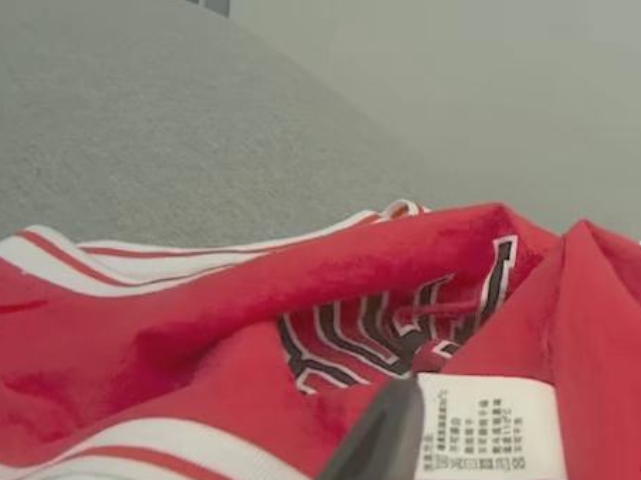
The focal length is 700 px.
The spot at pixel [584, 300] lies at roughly 0.157 m from the camera.
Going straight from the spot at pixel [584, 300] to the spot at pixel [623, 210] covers 0.522 m.
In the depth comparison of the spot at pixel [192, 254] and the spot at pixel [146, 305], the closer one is the spot at pixel [146, 305].
